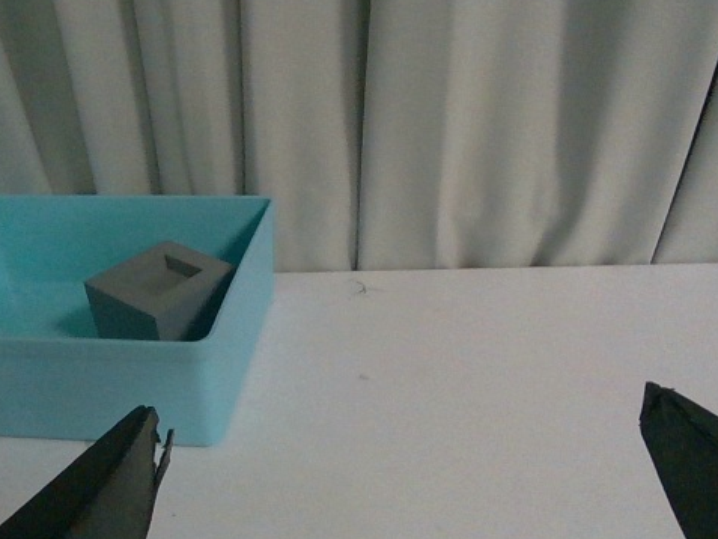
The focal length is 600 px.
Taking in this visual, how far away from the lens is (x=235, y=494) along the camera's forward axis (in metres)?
0.41

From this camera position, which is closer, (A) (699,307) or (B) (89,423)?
(B) (89,423)

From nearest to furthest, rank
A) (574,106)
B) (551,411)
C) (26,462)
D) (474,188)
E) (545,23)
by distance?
(26,462) < (551,411) < (545,23) < (574,106) < (474,188)

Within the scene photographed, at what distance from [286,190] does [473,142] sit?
191mm

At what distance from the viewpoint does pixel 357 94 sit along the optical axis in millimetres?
566

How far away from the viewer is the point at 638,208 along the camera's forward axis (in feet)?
2.07

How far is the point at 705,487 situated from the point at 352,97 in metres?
0.52

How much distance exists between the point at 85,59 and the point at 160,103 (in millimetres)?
73

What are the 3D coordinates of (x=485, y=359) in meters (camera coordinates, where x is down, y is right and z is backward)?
(0.079, 0.112, -0.537)

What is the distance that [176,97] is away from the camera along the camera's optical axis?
0.54 metres

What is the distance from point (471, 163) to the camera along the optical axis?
23.98 inches

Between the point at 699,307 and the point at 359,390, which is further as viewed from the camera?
the point at 699,307

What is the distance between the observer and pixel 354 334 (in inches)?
22.27

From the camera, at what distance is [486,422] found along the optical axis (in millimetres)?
469

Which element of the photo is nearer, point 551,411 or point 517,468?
point 517,468

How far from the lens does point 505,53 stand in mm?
550

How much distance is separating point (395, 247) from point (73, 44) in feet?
1.20

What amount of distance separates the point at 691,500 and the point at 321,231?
0.56 m

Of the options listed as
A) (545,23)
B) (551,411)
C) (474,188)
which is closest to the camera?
(551,411)

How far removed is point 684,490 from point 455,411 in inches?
15.62

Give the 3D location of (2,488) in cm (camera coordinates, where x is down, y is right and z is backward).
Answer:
(15.5, -25.2, -40.6)

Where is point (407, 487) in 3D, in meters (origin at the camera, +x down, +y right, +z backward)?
(0.151, 0.033, -0.415)

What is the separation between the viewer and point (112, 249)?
0.62 m
